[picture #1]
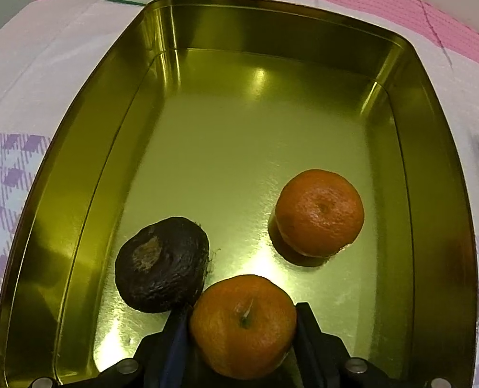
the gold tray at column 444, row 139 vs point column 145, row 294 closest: point column 145, row 294
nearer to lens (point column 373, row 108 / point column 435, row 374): point column 435, row 374
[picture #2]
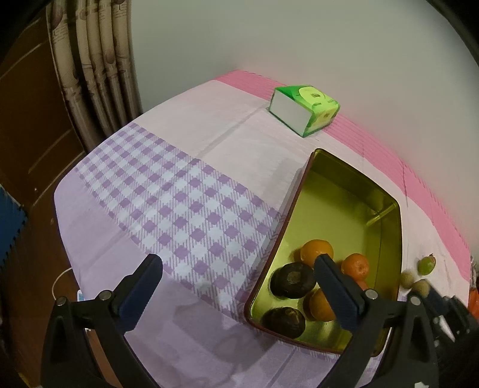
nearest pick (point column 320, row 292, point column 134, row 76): point column 320, row 292
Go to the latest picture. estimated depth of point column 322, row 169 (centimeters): 25.5
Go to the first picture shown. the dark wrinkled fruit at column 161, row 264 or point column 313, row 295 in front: dark wrinkled fruit at column 161, row 264
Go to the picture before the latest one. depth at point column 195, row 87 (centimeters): 18.0
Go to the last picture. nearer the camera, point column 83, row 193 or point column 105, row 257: point column 105, row 257
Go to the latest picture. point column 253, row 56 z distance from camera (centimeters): 42.1
